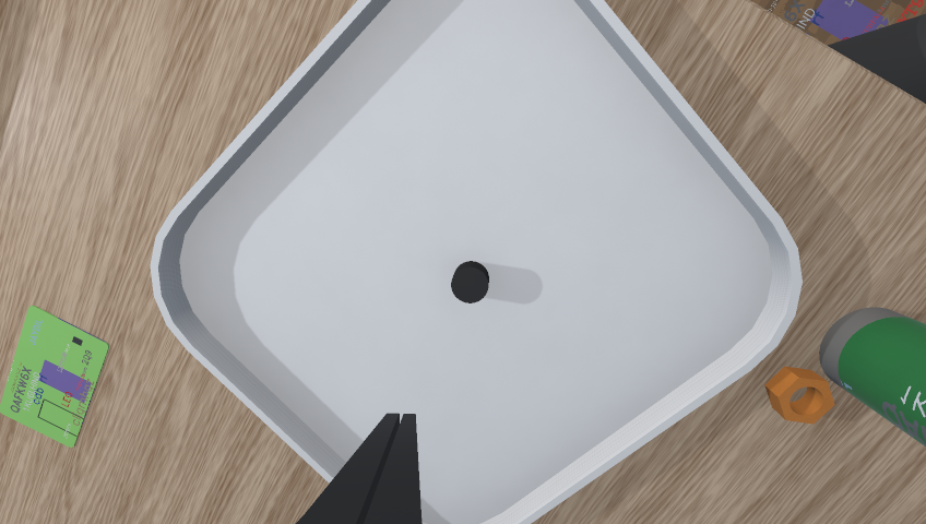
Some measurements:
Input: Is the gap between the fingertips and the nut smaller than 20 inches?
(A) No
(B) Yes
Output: B
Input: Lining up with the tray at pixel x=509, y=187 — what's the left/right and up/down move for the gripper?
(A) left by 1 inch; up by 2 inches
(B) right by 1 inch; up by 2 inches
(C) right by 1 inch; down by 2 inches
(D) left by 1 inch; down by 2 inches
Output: B
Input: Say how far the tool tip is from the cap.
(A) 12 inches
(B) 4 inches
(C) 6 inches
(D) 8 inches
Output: C
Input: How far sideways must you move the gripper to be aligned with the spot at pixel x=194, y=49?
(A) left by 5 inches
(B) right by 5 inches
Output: A
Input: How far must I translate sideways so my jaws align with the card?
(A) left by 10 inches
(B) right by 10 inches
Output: A
